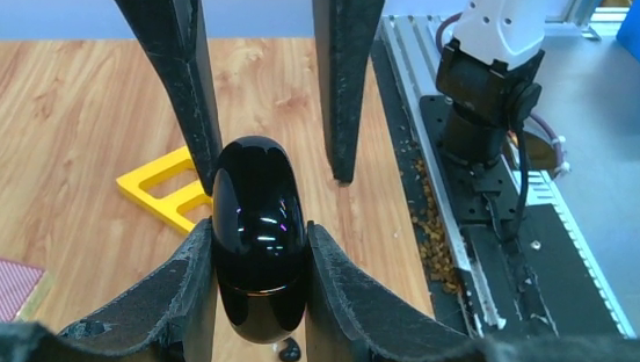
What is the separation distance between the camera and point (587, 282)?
1.560ft

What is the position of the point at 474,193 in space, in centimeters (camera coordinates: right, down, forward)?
(15.9, 1.2, 53.8)

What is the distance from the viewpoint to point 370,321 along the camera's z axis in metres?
0.080

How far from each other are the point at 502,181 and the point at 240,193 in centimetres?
48.0

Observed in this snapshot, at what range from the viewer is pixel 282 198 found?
121 millimetres

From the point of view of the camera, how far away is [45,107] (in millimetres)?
602

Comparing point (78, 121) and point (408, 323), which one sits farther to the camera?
point (78, 121)

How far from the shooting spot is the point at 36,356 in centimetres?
3.2

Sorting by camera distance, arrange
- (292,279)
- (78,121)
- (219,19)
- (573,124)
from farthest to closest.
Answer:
(219,19) → (573,124) → (78,121) → (292,279)

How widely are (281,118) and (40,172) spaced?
11.17 inches

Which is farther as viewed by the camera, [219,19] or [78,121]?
[219,19]

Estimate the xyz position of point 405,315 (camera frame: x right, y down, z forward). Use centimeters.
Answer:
(1.4, 2.2, 8.3)

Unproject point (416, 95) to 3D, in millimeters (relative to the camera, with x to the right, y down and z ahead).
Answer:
(124, -111, 664)

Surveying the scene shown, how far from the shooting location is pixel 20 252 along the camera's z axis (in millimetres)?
454

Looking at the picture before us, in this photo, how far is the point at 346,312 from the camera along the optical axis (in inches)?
3.33

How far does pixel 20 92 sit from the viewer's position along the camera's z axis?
61.8 cm

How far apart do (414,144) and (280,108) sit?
169 millimetres

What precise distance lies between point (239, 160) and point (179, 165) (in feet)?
1.386

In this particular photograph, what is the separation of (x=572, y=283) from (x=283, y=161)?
42.3 centimetres

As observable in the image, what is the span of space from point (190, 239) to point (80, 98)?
57.9 centimetres

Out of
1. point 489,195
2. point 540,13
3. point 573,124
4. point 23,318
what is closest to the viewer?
point 23,318

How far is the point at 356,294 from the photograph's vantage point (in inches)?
3.66

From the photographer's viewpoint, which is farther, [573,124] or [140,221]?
[573,124]
